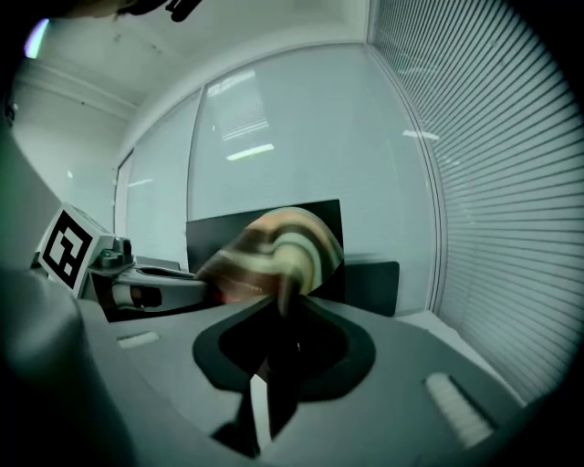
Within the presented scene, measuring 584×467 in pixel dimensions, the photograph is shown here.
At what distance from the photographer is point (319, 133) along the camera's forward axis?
48.7 cm

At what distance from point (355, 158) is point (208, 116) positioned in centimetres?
88.6

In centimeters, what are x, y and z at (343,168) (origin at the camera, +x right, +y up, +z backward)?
(19.3, 23.5, -47.2)

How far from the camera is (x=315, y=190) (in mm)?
500

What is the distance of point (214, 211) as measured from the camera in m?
0.613

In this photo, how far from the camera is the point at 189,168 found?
0.656m

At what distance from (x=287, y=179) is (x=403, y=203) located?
45.2cm

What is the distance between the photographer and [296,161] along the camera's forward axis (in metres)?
0.514

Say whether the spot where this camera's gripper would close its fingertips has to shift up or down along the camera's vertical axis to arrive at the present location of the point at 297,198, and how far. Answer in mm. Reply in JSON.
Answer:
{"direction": "up", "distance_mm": 178}

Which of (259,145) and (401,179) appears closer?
(401,179)

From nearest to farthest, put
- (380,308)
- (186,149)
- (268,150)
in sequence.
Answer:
(380,308)
(268,150)
(186,149)

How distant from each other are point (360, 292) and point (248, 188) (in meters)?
0.603

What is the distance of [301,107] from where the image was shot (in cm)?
49.8

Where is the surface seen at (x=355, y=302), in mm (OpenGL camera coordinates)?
(229, -257, -439)

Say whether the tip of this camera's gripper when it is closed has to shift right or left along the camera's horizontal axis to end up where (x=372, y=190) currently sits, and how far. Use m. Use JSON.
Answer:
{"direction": "right", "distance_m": 0.302}

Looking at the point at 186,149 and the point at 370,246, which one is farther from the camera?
the point at 186,149

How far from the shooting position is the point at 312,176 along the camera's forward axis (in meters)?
0.501

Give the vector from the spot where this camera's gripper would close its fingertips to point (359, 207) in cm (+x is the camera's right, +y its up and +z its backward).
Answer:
(25.2, 13.8, -35.7)

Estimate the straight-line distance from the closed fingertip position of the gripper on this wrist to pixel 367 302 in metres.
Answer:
0.472

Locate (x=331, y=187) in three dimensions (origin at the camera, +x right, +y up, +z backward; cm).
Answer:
(14.7, 16.1, -48.5)

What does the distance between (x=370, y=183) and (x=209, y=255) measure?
641 mm

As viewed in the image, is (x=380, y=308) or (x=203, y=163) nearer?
(x=380, y=308)

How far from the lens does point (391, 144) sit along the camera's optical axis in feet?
1.374

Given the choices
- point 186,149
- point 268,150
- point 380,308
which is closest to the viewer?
point 380,308

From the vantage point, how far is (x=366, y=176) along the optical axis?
0.453 meters

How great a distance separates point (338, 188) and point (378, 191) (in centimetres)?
14.6

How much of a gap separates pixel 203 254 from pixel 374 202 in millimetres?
658
